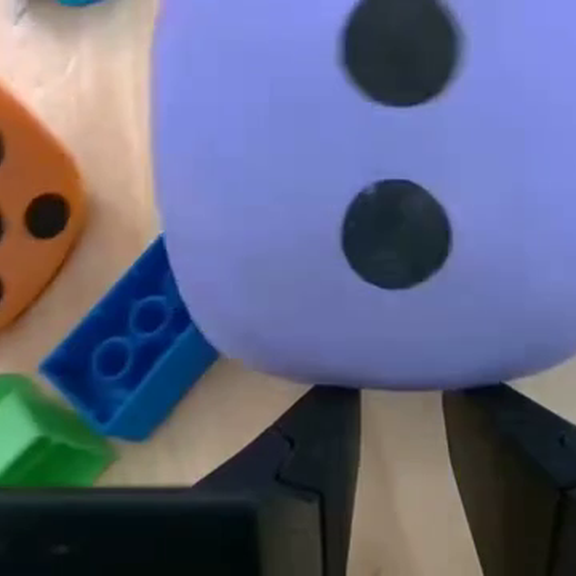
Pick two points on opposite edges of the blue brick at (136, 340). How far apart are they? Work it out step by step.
Real size ≈ 3.8 cm
Edges: (97, 304), (188, 388)
Apparent size = √((188 − 97)² + (388 − 304)²) = 124 px
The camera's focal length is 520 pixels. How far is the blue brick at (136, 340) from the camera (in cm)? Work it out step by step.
Distance = focal length × real size ÷ apparent size = 520 × 3.8 ÷ 124 = 15.9 cm
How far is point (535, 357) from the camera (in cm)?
8.1
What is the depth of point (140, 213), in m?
0.205
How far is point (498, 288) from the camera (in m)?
0.077
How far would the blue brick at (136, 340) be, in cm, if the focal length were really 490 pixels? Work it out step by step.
Distance = focal length × real size ÷ apparent size = 490 × 3.8 ÷ 124 = 15.0 cm
